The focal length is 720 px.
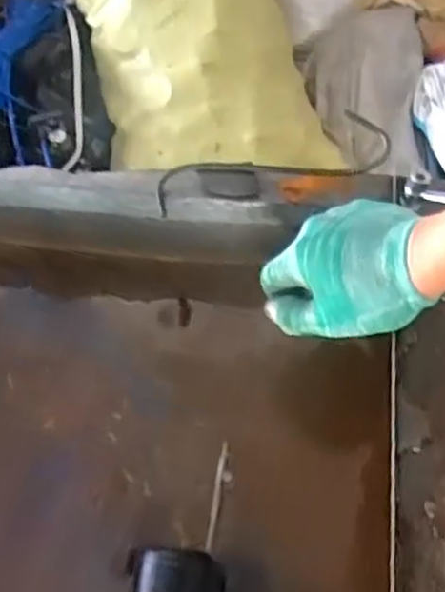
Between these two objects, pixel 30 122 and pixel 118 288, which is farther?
pixel 30 122

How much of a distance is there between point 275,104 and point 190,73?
17.8 centimetres

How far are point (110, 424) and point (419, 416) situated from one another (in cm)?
32.1

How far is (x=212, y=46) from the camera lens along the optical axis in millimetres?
1303

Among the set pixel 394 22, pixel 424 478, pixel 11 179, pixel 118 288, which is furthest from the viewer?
pixel 394 22

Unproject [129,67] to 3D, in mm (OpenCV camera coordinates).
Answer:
(-175, -430, 1319)

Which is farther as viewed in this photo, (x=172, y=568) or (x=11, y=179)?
(x=11, y=179)

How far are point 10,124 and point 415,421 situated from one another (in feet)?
3.511

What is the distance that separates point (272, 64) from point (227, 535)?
1031mm

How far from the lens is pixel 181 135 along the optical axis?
1322mm

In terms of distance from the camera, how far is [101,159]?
1533 mm

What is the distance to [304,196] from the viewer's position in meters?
0.610

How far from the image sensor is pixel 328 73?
1525 millimetres

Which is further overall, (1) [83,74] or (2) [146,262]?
(1) [83,74]

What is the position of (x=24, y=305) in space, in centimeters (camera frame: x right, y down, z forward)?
(-22.0, 0.9, 82.4)

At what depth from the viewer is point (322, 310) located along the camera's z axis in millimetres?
490

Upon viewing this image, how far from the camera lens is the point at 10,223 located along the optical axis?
2.257ft

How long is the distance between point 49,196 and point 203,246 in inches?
5.75

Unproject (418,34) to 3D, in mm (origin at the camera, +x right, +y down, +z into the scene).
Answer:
(440, -587, 1531)

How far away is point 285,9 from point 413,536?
1.280m

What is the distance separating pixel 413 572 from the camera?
0.462 meters

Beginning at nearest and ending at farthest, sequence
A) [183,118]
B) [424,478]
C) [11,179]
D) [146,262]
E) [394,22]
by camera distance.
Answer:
[424,478] → [11,179] → [146,262] → [183,118] → [394,22]

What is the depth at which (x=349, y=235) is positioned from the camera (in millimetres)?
489
